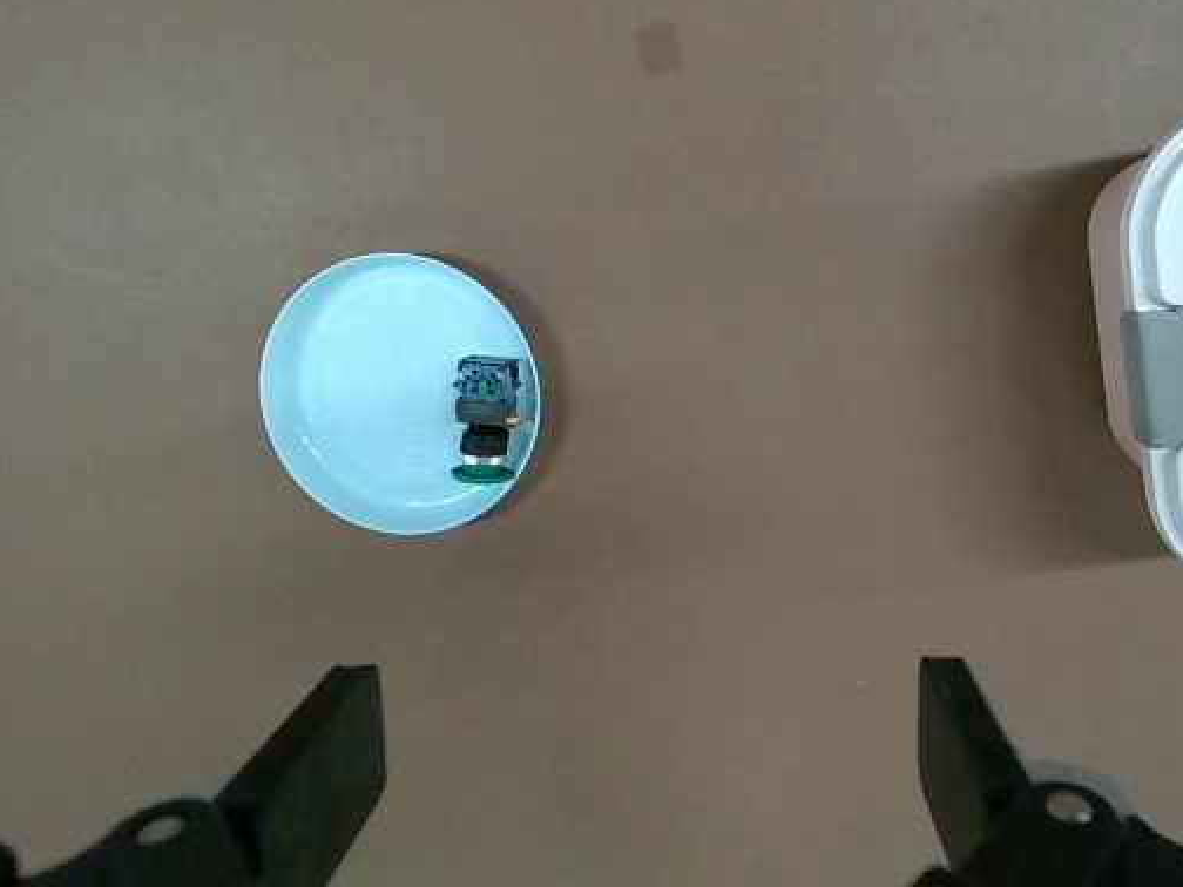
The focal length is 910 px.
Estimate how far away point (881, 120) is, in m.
0.556
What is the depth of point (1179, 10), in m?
0.536
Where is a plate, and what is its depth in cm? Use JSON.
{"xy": [364, 348], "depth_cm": 59.6}
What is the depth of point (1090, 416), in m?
0.575
